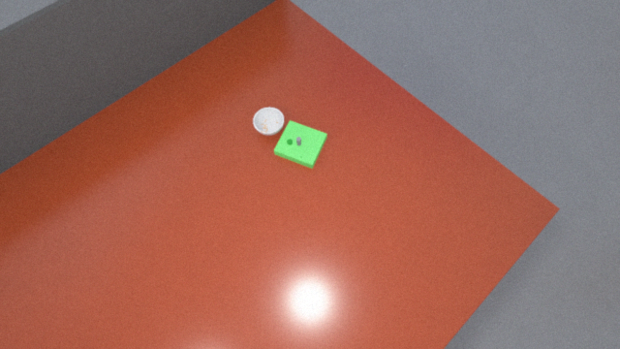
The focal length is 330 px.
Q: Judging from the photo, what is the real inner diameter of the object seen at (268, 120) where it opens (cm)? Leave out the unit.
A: 7.9
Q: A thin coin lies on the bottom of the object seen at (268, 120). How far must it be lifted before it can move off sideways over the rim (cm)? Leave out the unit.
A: 3.7
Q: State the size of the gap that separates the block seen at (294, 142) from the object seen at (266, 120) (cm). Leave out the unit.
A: 1.0
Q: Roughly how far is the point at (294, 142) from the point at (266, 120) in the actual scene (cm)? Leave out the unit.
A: 11.6
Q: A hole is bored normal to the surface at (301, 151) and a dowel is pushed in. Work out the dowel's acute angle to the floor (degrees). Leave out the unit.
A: 90
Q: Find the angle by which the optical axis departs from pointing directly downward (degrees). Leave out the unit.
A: 24
